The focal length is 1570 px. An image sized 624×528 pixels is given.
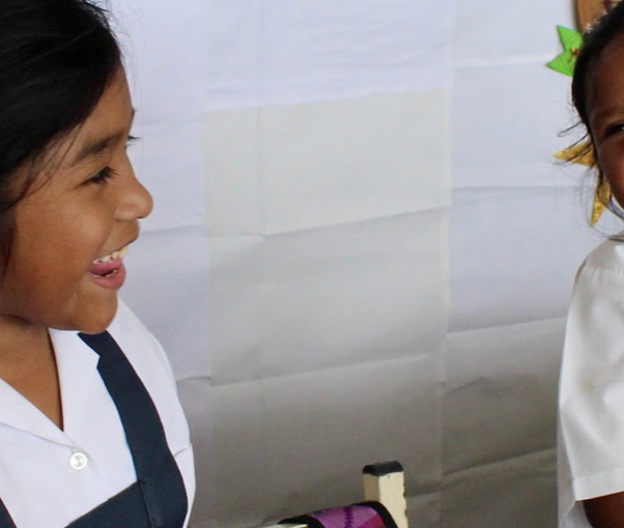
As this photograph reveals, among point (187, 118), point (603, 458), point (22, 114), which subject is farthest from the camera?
point (187, 118)

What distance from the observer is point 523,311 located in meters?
2.63

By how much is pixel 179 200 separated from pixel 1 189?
1.13 metres

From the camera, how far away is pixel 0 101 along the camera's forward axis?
3.72 feet

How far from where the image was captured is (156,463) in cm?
131

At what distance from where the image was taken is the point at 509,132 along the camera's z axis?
2.53m

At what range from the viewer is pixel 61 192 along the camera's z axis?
1.18 m

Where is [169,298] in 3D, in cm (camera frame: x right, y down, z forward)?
(-21, 5, 231)

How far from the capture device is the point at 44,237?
1.18m

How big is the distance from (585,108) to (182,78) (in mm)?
728

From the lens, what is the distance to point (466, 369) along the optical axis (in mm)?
2609

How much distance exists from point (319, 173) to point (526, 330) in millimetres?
504

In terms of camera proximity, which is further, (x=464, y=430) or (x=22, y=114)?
(x=464, y=430)

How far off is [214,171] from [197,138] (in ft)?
0.19

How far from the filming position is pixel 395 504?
151 cm

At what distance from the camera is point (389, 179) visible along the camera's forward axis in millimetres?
2443

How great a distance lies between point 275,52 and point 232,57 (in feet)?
0.22

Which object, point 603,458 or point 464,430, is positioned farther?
point 464,430

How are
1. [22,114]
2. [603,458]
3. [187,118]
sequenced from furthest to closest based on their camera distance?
[187,118], [603,458], [22,114]

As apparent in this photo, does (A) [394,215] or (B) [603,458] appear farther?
(A) [394,215]

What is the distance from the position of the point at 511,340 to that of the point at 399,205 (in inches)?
13.4

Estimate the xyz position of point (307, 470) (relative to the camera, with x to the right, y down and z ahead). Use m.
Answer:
(-0.01, 0.33, 2.51)

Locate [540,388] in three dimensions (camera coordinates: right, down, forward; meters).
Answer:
(0.39, 0.21, 2.69)
